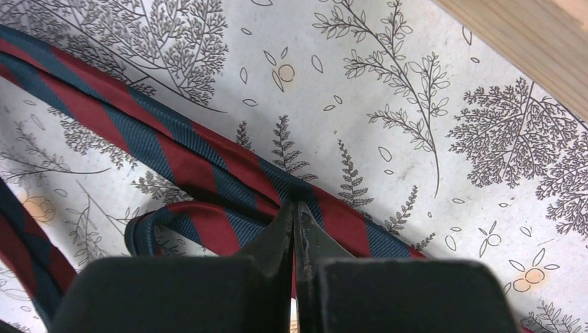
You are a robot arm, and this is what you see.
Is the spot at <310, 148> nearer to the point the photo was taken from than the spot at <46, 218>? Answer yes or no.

Yes.

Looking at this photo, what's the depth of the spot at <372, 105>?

134 mm.

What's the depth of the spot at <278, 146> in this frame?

144 mm.

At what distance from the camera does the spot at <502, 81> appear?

126 mm.

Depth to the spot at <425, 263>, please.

33 mm.

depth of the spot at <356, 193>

149 mm.

